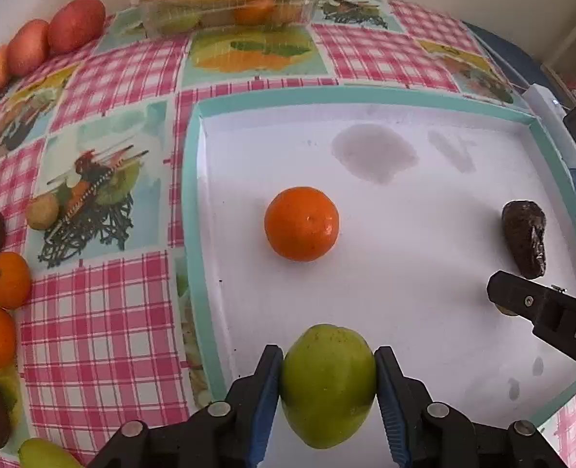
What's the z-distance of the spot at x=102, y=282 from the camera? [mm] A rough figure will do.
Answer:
148 mm or so.
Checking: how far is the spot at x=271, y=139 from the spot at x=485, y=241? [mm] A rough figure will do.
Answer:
That's roughly 159 mm.
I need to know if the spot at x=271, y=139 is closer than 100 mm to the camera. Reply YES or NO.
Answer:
NO
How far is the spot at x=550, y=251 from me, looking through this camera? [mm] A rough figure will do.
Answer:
The spot at x=550, y=251 sits about 175 mm away.
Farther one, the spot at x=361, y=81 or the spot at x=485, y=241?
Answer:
The spot at x=361, y=81, it's more distant.
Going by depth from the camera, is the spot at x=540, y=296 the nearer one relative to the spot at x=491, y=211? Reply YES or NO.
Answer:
YES
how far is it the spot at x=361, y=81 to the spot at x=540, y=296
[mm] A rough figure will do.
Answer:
Around 201 mm, point to point.
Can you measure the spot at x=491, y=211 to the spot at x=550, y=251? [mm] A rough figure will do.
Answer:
Roughly 74 mm in a straight line.
